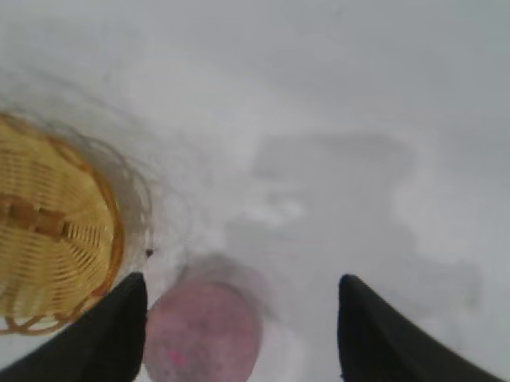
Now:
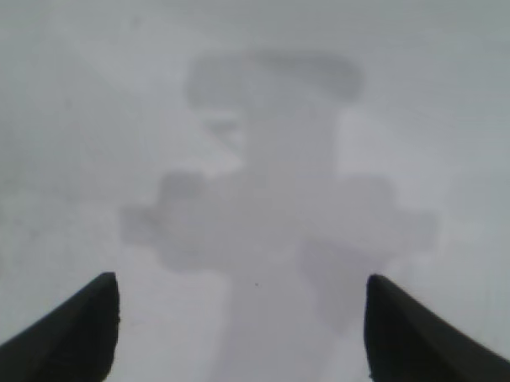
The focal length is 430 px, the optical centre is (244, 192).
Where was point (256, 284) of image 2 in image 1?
[468, 255]
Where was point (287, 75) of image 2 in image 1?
out of view
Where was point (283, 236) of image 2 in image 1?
[499, 203]
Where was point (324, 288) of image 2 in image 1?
out of view
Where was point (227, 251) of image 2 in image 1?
[435, 217]
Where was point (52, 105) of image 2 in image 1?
[265, 76]
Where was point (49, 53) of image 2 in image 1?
[266, 30]
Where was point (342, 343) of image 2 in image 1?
out of view
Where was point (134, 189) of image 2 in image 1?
[338, 154]
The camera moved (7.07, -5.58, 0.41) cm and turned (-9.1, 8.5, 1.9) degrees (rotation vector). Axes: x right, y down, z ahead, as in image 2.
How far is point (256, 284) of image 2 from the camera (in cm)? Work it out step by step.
In image 1: (468, 255)
Lens distortion: small
With the camera's turn undone = (468, 255) rotated by (9.1, -8.5, -1.9) degrees = (391, 179)
Shift in x = 391 − 256 = 135 px
Pixels from centre = 391 − 244 = 147 px
Depth = (focal length × move right − pixels from centre × move ahead) / shift = (430 × 7.07 − 147 × 0.41) / 135 = (3040.1 − 60.27) / 135 = 2979.83 / 135 = 22.1 cm
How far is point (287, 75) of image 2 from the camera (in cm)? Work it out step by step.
In image 1: out of view, so can't triangulate
Depth ≈ 21.0 cm
